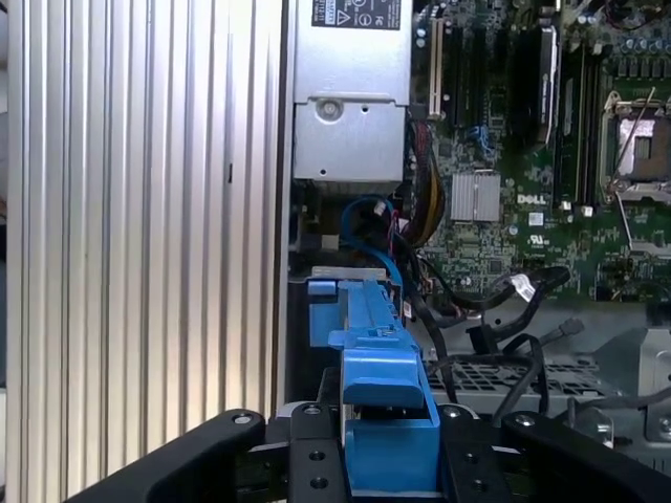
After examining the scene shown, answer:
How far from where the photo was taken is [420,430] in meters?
0.101

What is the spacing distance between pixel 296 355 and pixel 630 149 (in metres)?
0.354

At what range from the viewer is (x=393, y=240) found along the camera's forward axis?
30.2 centimetres

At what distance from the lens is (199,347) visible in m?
0.412

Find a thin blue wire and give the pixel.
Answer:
(393, 268)

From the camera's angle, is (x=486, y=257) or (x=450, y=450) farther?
(x=486, y=257)

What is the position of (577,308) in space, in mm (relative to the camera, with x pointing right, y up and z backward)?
(230, -50, -393)

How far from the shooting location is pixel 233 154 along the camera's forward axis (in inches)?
16.05

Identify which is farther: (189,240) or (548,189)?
(189,240)

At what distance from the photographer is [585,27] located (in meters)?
0.361

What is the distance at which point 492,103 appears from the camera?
375 mm

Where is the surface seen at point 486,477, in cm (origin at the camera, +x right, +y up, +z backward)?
(3.1, -4.6, -8.5)

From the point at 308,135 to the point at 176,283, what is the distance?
244 millimetres

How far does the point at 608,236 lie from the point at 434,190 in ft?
0.658

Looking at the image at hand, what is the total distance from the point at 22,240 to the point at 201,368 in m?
0.220

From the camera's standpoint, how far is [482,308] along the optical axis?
1.201 ft

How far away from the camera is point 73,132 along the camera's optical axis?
0.404m

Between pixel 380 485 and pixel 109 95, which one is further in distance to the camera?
pixel 109 95
